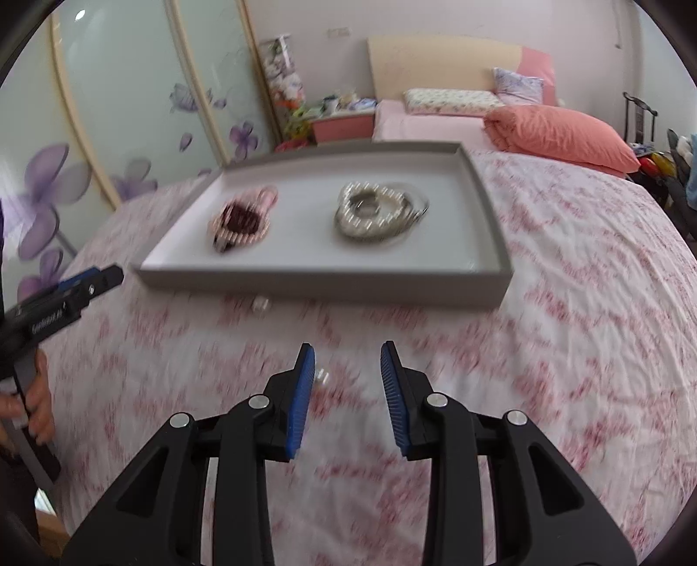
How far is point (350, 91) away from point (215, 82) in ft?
3.310

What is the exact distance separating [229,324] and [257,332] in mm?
26

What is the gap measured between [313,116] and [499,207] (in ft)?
6.156

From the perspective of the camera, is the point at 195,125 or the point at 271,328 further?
the point at 195,125

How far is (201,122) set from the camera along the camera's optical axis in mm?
1170

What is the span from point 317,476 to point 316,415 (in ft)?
0.112

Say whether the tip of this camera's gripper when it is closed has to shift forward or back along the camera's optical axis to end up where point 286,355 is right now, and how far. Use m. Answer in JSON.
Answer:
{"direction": "forward", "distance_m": 0.028}

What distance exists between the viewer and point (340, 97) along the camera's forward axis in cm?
167.1

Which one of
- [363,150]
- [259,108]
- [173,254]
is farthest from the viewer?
[259,108]

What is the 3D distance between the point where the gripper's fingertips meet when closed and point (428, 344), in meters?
0.048

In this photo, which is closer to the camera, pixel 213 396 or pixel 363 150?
pixel 213 396

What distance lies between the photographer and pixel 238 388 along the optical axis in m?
0.145

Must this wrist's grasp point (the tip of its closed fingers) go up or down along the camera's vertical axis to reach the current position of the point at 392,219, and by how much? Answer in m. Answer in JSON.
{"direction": "up", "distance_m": 0.086}

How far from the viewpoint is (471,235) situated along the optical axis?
0.650 feet

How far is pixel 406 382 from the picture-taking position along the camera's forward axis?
88 millimetres

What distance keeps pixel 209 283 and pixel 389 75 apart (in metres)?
2.048

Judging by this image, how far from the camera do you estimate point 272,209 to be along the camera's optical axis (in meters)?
0.273

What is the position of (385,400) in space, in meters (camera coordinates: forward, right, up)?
(0.130, 0.019, -0.061)

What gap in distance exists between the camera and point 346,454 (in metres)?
0.113

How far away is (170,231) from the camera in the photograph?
260mm

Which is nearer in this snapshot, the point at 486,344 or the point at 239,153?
the point at 486,344

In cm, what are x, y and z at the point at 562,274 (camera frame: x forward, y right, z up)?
(15.8, 16.4, 0.7)

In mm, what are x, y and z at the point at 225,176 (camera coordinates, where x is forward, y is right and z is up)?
(337, -176, 153)

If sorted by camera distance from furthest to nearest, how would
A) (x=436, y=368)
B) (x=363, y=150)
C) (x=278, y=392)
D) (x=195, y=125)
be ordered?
(x=195, y=125), (x=363, y=150), (x=436, y=368), (x=278, y=392)

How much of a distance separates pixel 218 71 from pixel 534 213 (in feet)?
6.148

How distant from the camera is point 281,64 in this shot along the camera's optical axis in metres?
1.424

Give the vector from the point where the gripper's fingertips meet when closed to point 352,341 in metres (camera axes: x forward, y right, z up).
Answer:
(0.027, 0.002, 0.002)
